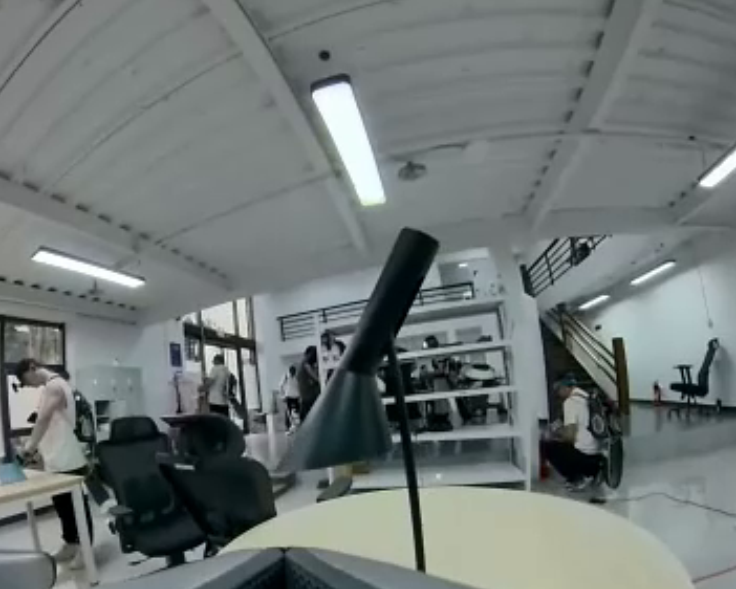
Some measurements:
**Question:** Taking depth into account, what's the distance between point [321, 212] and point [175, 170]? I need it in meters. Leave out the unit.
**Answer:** 1.47

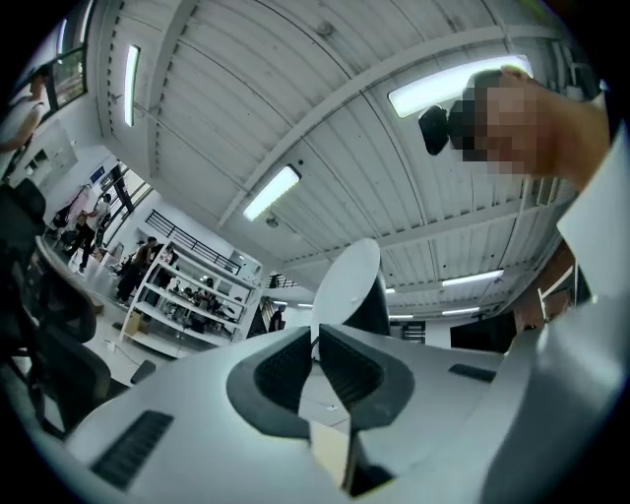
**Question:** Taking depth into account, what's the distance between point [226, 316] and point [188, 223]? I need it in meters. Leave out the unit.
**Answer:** 6.53

